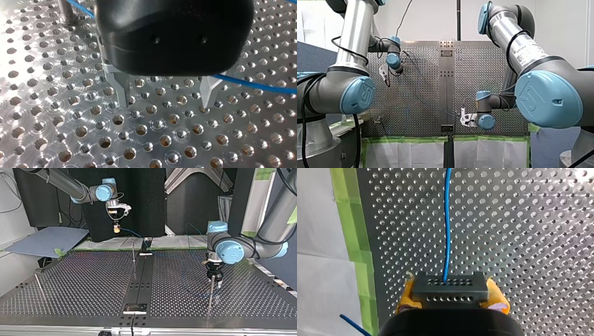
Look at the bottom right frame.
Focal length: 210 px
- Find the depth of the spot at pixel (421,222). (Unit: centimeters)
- Somewhere near 37.3 centimeters.
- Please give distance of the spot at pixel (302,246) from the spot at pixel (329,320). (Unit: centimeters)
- Approximately 20.1 centimeters.
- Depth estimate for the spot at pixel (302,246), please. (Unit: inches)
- Roughly 17.6 inches from the viewpoint.
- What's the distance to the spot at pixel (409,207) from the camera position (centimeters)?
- Estimated at 36.7 centimeters.
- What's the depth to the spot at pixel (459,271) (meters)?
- Approximately 0.398 meters.
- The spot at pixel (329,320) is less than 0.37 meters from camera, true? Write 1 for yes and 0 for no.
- 0
